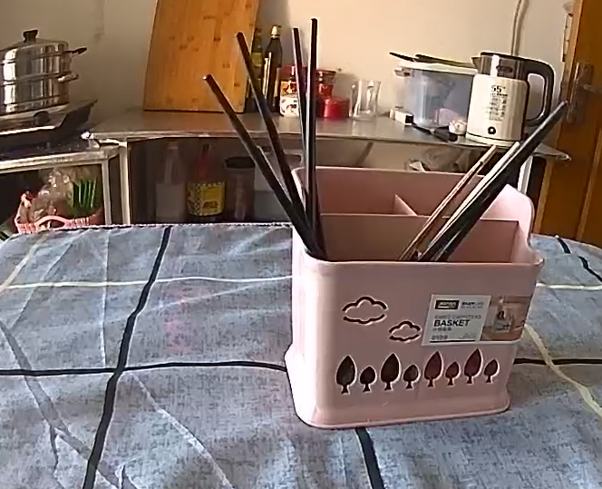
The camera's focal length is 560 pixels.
[request] The pink utensil basket located at (416, 334) is how far from point (577, 337), in m?
[reply] ~0.210 metres
[request] What distance is the kettle from the camera at, in m?
[reply] ~1.296 metres
[request] Please report the distance between the lens and point (53, 34). Answer in m.
[reply] ~1.575 metres
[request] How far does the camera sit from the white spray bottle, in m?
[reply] There isn't a white spray bottle in this view.
[request] From this vantage point, how far off is point (393, 188), in m?
[reply] ~0.385 metres
